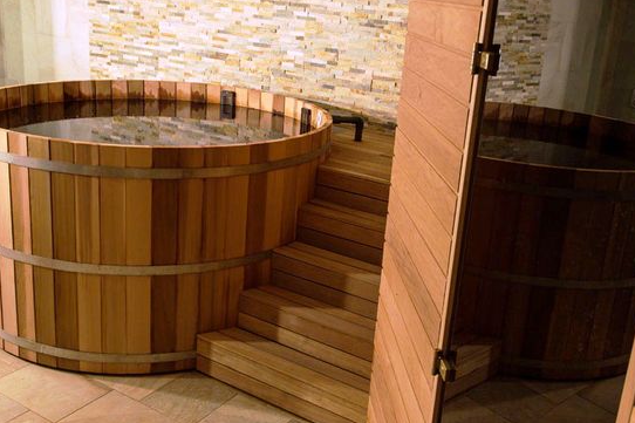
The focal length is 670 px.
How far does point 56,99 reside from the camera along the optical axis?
555 centimetres

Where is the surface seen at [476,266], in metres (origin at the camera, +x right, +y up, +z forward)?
(0.46, -0.16, 1.95)

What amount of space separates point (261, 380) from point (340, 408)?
0.51 m

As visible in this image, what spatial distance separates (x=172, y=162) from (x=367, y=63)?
2642 millimetres

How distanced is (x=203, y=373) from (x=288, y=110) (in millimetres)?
2495

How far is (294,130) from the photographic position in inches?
206

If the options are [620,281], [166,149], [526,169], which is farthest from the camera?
[166,149]

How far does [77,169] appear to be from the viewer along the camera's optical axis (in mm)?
3679

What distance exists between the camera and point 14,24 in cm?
788

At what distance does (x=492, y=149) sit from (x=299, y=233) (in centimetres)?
254

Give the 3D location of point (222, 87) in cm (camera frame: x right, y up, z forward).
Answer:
(-85, 111, 606)

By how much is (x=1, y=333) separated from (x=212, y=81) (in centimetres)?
329

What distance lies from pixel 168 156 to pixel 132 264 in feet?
2.18

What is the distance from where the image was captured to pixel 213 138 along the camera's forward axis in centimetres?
475

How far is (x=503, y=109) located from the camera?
206 centimetres

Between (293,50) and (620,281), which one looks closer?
(620,281)

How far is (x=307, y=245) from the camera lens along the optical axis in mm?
4417

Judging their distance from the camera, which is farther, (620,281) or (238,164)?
(238,164)

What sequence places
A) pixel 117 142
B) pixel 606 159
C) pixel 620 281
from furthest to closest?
pixel 117 142, pixel 606 159, pixel 620 281

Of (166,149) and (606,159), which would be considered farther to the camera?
(166,149)

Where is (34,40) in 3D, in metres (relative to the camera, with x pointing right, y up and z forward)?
(-3.25, 1.97, 7.86)

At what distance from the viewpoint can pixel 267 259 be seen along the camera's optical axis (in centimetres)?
428

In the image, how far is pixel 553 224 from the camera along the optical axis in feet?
5.17
